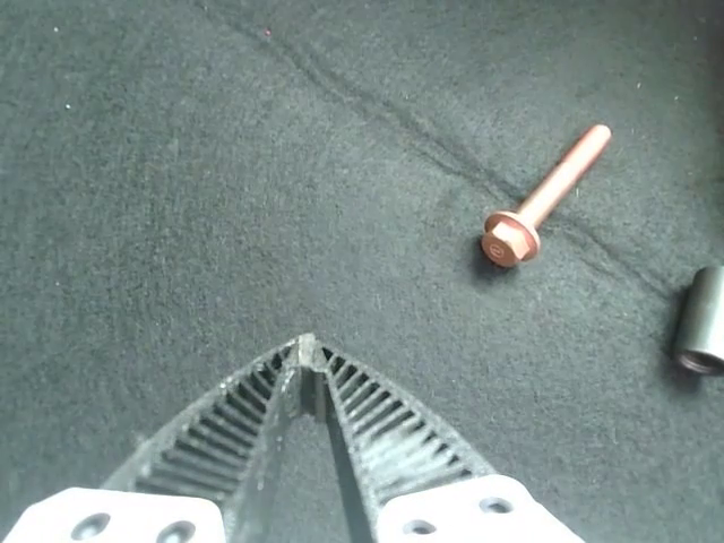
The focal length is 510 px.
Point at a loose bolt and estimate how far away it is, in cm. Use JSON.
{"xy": [545, 196], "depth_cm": 17.3}
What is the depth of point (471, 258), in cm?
17.2
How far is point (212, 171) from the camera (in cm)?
17.4
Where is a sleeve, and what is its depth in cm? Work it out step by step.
Location: (701, 320)
Endpoints: (697, 272), (697, 372)
Size in the image = 372 − 272 = 100 px
Real size ≈ 3.4 cm
Distance from the camera = focal length × real size ÷ size in the image = 510 × 3.4 ÷ 100 = 17.3 cm
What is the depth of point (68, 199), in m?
0.167
